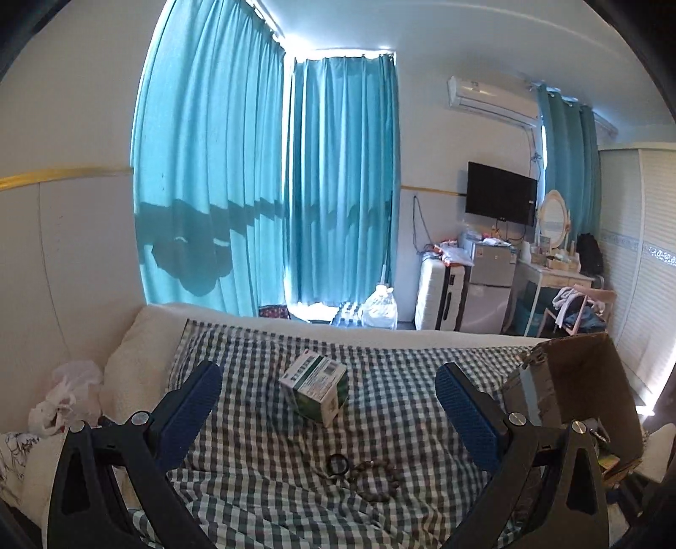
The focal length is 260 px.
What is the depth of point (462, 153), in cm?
174.7
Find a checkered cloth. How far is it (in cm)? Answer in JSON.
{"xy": [254, 481], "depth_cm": 29.5}
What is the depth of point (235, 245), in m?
1.320
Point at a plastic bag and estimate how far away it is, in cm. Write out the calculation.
Position in the image: (379, 311)
Edges: (364, 304), (396, 307)
Apparent size = sqrt((396 - 364)^2 + (307 - 304)^2) = 32 px
Physical size: about 22.9 cm
Depth = focal length * physical size / apparent size = 260 * 22.9 / 32 = 186.1 cm
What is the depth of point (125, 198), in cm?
55.6
